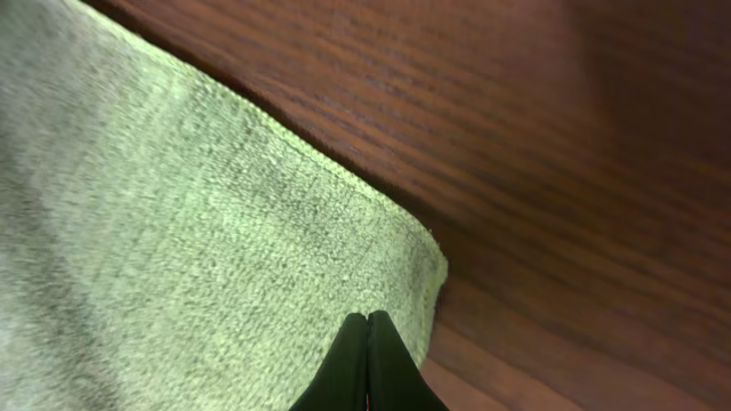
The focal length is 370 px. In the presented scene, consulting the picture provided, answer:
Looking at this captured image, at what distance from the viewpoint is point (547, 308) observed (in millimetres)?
134

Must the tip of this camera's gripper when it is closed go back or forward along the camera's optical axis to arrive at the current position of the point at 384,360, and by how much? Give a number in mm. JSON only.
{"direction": "back", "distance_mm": 25}

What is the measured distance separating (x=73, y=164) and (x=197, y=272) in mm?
66

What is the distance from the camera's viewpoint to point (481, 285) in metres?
0.135

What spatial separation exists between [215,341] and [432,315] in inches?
3.30

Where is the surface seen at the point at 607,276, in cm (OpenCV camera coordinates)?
(8.8, 2.6, 13.2)

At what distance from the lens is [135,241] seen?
14.6 centimetres

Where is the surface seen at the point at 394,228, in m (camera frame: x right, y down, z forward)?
(0.012, 0.009, 0.135)

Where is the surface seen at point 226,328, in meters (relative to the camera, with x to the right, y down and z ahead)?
(-0.052, 0.048, 0.143)

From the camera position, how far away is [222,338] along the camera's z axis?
0.143 m

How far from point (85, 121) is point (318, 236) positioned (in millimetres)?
104

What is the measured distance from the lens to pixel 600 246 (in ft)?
0.432

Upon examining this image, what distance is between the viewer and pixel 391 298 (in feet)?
0.439

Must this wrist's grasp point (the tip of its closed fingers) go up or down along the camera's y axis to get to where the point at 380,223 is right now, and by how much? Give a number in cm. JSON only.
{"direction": "up", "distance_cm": 2.8}

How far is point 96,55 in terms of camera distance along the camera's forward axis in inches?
5.70

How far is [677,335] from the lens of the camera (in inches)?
5.13

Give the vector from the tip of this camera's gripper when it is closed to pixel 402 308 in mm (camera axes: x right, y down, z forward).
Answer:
(15, 3, 38)

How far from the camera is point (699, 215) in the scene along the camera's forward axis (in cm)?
12.9

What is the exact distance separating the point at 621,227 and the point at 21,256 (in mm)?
232

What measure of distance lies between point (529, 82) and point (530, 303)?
80mm

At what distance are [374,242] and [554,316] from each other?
7.1 cm

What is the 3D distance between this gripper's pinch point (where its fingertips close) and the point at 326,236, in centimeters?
5.1
